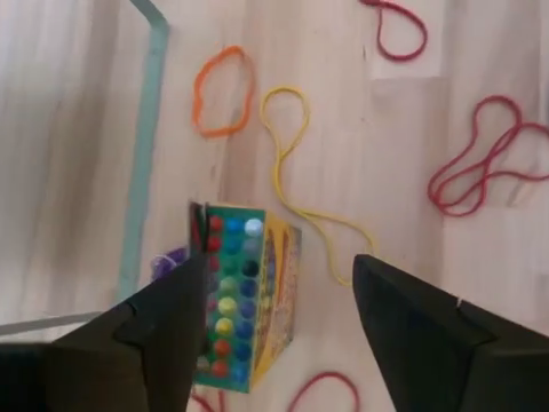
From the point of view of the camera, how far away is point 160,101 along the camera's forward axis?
278mm

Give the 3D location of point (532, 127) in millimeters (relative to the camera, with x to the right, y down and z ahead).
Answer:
(144, -44, 217)

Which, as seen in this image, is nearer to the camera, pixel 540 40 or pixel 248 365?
pixel 248 365

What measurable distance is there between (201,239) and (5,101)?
11.68 inches

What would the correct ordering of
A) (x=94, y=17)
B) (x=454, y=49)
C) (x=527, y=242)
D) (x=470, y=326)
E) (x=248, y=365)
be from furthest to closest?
1. (x=94, y=17)
2. (x=454, y=49)
3. (x=527, y=242)
4. (x=248, y=365)
5. (x=470, y=326)

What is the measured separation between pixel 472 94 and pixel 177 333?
224mm

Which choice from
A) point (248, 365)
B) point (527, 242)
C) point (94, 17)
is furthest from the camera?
point (94, 17)

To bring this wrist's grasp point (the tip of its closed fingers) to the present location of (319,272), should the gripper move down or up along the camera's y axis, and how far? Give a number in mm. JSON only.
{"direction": "down", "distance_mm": 22}

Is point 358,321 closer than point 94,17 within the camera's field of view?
Yes

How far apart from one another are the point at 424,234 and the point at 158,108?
20.6 centimetres

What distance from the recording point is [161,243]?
0.261m

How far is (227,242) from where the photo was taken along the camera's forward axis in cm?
14.4

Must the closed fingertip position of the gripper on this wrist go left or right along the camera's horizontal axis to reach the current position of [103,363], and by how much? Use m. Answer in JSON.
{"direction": "left", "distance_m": 0.025}

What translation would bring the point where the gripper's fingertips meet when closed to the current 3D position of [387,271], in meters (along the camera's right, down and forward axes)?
(0.024, -0.004, -0.018)

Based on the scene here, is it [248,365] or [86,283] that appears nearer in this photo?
[248,365]

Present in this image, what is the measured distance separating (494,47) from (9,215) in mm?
377

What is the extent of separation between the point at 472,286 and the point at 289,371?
0.117 meters

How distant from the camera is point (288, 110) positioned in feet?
0.827

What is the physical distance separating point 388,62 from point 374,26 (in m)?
0.027

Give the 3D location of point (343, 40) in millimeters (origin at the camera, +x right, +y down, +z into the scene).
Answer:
(45, -110, 250)

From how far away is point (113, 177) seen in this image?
0.913 ft

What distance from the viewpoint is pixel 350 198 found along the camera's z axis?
23.5cm

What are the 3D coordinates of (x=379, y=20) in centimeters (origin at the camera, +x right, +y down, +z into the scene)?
(6.8, -12.1, 24.6)

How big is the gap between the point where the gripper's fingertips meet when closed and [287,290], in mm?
94

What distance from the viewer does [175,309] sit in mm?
73

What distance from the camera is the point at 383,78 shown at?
0.788 ft

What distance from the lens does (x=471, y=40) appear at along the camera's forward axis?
0.231m
